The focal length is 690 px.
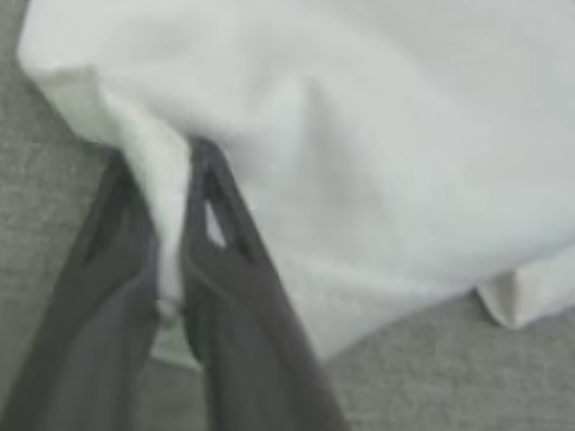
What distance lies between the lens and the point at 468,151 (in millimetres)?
112

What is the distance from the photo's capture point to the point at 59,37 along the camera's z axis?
103mm

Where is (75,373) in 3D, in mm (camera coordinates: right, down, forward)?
(-20, 15, 66)

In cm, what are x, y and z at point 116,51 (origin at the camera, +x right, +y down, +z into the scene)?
(-2.7, -2.6, 10.5)

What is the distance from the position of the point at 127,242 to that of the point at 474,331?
0.064 m

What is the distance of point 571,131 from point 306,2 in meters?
0.049

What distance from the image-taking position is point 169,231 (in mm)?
85

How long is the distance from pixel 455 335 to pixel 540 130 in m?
0.036

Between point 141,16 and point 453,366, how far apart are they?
76 mm

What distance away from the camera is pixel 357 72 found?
114mm

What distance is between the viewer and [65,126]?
105 millimetres

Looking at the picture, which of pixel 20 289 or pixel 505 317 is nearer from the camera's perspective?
pixel 20 289

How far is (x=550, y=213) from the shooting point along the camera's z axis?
0.112m

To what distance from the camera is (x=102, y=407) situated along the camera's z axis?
0.066 meters

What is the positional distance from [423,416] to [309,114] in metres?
0.050

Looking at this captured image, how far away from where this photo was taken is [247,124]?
0.103m

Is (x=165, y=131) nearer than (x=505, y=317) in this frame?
Yes

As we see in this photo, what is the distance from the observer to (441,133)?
0.368 feet

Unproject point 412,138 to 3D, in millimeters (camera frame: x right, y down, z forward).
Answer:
(19, -12, 109)
